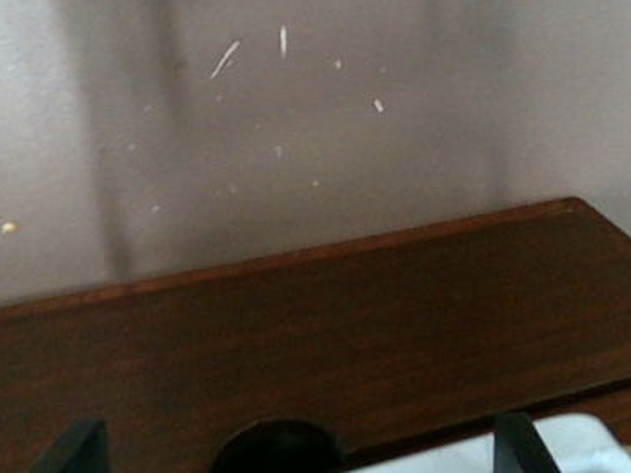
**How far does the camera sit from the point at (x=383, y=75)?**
~0.261 m.

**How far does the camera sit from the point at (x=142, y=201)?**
~0.264 m.

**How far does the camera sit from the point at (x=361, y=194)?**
~0.288 m.

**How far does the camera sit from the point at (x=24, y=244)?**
~0.261 m.

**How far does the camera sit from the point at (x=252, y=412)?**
~0.214 m.

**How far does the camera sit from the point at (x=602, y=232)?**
~0.288 m.

